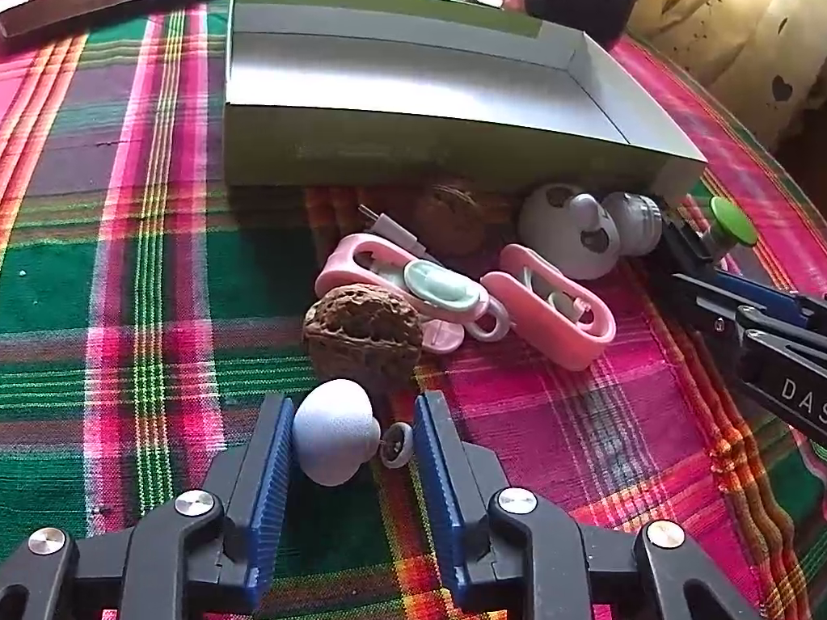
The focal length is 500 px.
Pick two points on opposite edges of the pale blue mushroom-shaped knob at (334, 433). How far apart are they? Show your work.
Physical span ~ 2.3 cm
Opposite edges: (315, 388), (352, 476)
Span in pixels = sqrt((352 - 315)**2 + (476 - 388)**2) = 95 px
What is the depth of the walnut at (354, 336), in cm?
13.1
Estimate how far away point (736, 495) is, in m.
0.132
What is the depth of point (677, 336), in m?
0.177
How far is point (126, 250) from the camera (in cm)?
15.7
